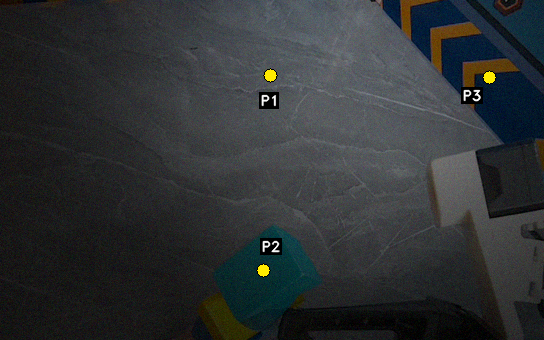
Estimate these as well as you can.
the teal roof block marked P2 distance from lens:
213 millimeters
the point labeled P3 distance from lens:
741 millimeters
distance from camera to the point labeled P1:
571 millimeters
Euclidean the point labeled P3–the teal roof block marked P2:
660 millimeters
